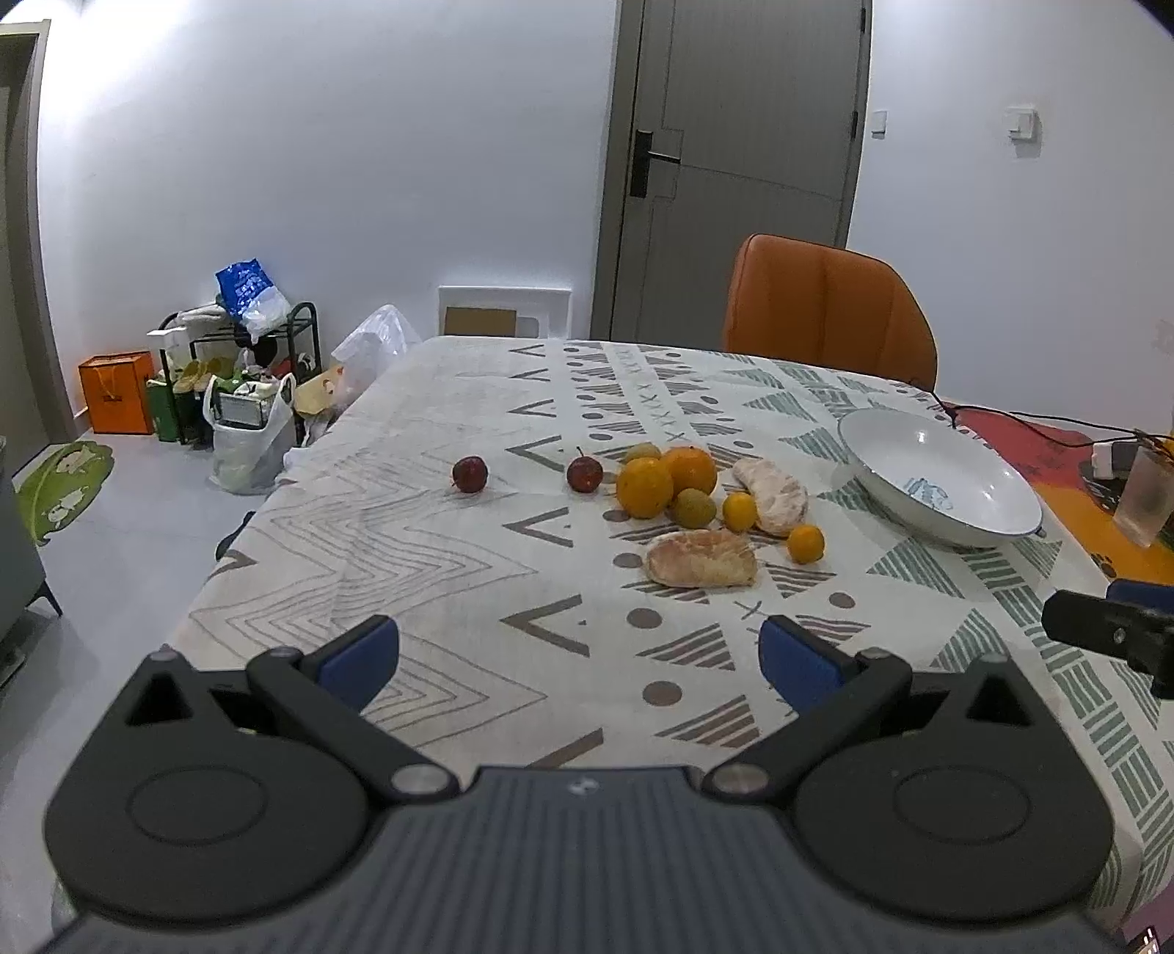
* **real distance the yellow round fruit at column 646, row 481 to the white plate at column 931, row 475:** 305 mm.
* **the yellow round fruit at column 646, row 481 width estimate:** 37 mm.
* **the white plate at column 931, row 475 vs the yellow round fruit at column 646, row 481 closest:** The yellow round fruit.
